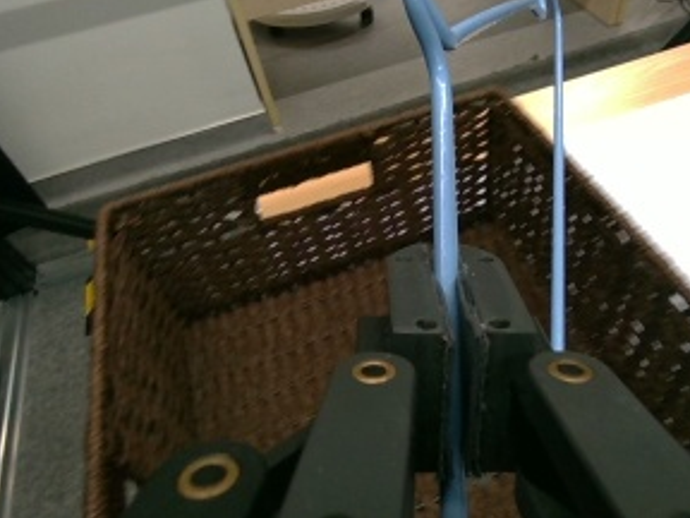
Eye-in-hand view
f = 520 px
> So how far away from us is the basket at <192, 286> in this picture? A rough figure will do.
roughly 37 centimetres
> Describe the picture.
A dark robot gripper holds a thin blue object, which looks like a hanger, over an empty brown woven basket in an indoor room.
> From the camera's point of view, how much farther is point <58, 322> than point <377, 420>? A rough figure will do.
roughly 119 centimetres
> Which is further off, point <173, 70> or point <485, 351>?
point <173, 70>
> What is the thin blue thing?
It looks like a blue clothes hanger.
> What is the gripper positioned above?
A brown woven basket
